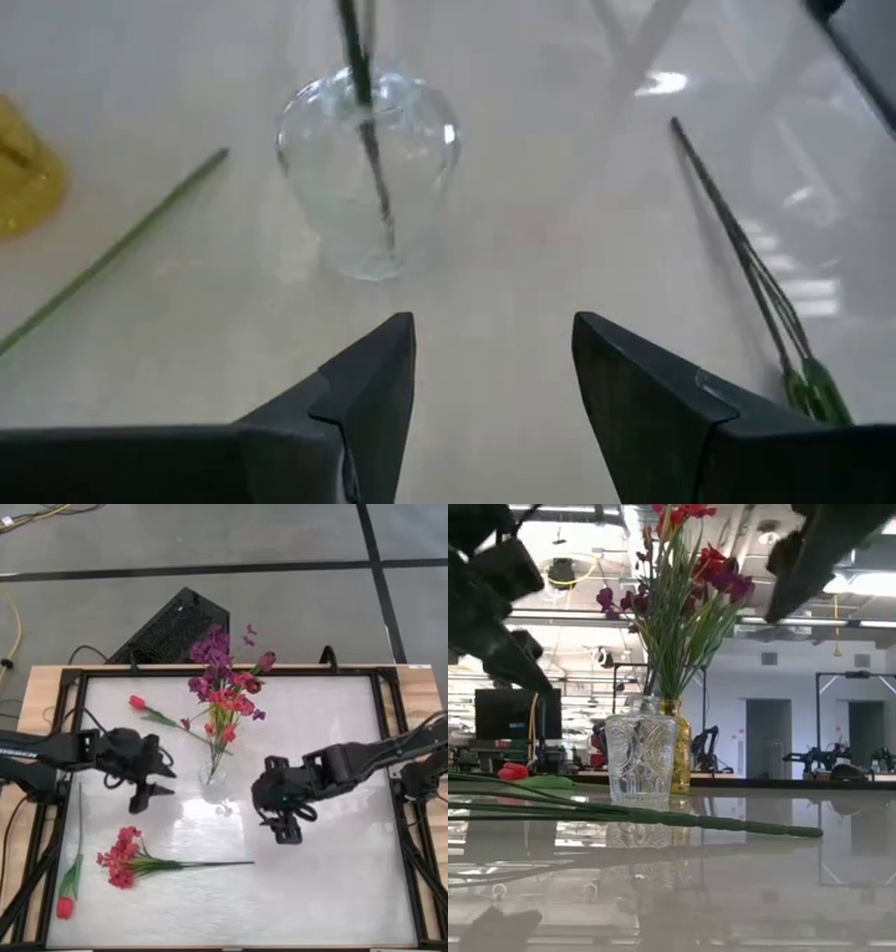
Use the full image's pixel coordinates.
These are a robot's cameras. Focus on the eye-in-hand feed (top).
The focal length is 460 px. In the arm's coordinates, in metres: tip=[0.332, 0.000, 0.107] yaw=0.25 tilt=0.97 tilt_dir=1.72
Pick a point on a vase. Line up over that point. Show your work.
Vase: pixel (367, 166)
Going straight down, the gripper lands at: (442, 443)
Offset right in the image ≈ -0.038 m
Offset up in the image ≈ 0.073 m
Image right, in the arm's axes = (cos(yaw), sin(yaw)) = (cos(0.25), sin(0.25)) = (0.969, 0.247)
Image up, in the arm's axes = (-sin(yaw), cos(yaw)) = (-0.247, 0.969)
Move = offset right × image right + offset up × image up = -0.038 × (0.969, 0.247) + 0.073 × (-0.247, 0.969) = (-0.055, 0.061) m
Goal = tip + move = (0.332, 0.000) + (-0.055, 0.061) = (0.277, 0.061) m
Distance to move = √((-0.055)² + 0.061²) = 0.082 m
Lined up before moving (within 0.02 m)? 0.082 ≥ 0.02, so no
